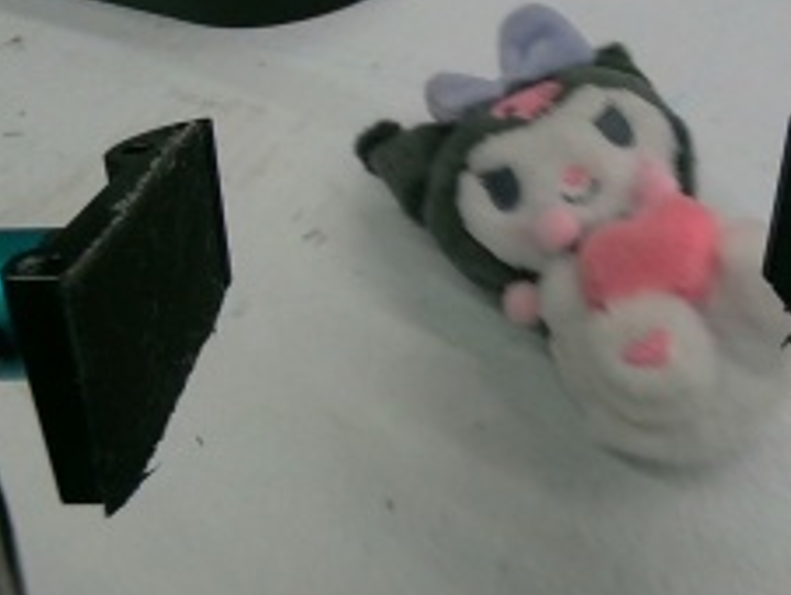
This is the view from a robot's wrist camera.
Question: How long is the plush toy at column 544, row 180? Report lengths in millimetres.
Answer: 107 mm

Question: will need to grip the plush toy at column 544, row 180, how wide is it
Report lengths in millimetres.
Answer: 55 mm

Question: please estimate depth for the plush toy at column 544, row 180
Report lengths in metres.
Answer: 0.168 m

